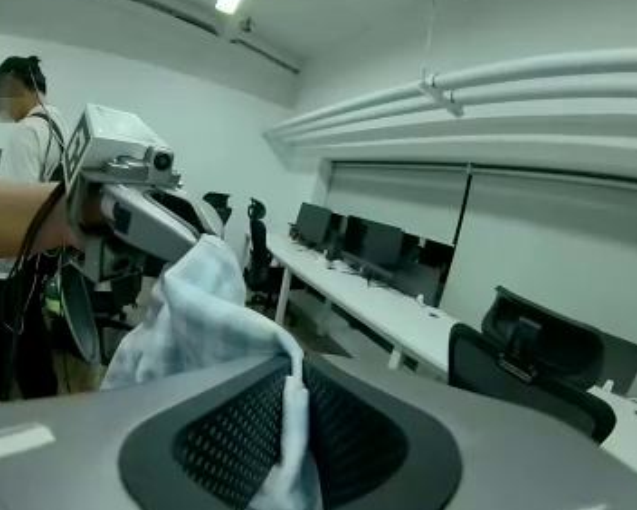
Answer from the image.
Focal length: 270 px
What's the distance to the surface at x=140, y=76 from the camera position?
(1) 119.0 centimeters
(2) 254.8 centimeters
2
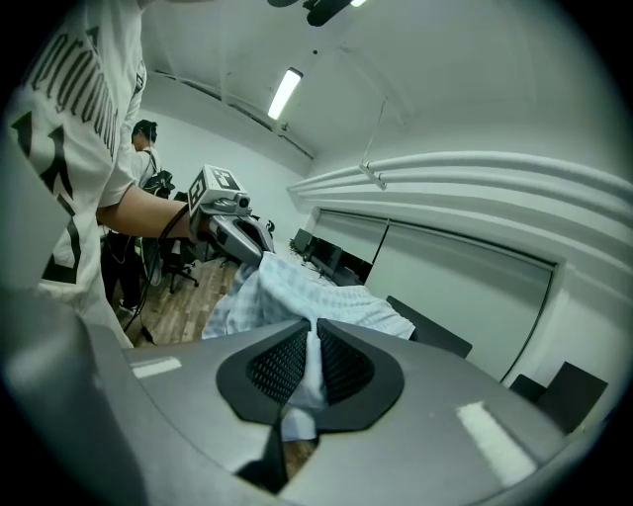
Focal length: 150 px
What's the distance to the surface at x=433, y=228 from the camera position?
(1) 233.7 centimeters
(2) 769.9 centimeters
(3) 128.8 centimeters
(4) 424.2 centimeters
3
